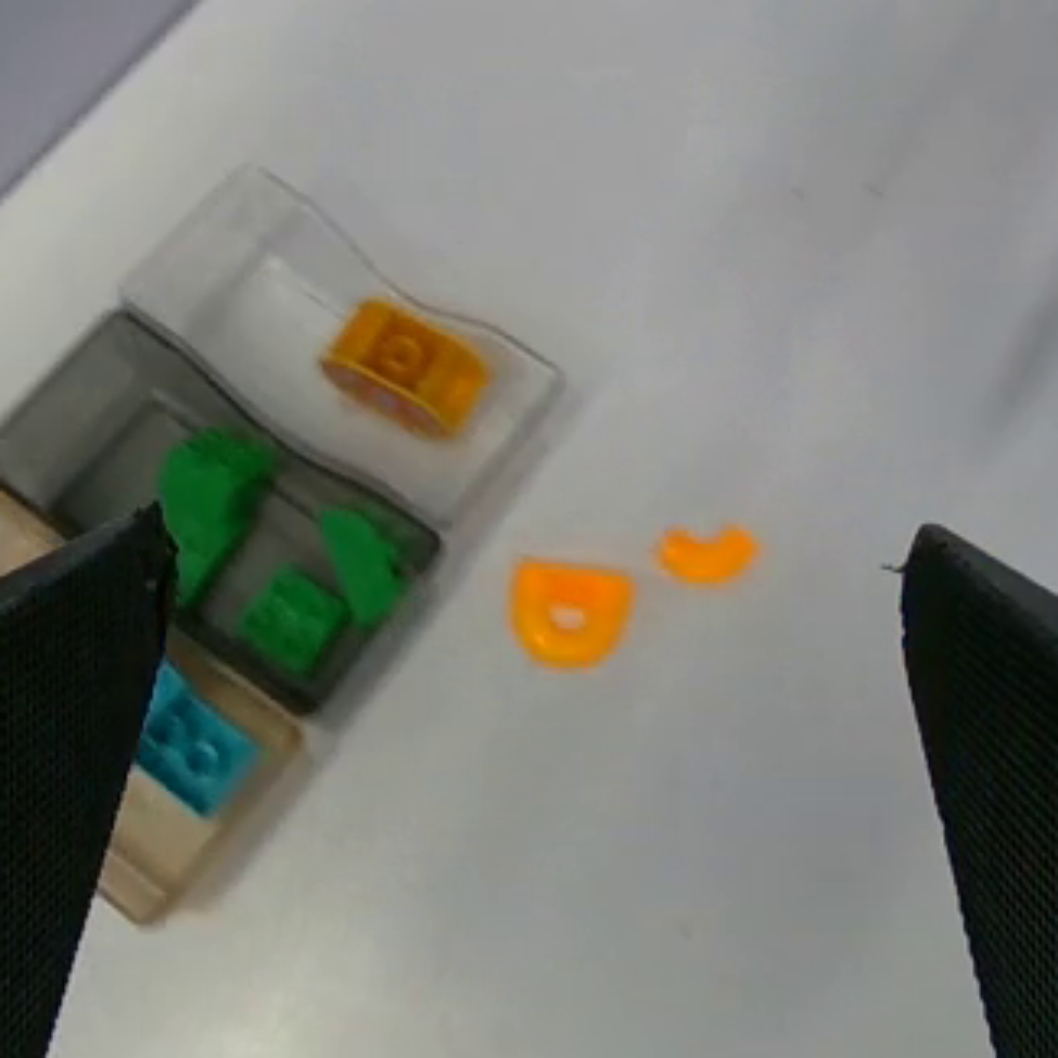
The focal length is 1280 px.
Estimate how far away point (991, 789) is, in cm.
11.6
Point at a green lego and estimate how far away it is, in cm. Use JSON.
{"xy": [291, 623], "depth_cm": 49.0}
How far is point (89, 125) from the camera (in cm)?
59.3
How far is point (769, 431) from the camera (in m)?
0.562
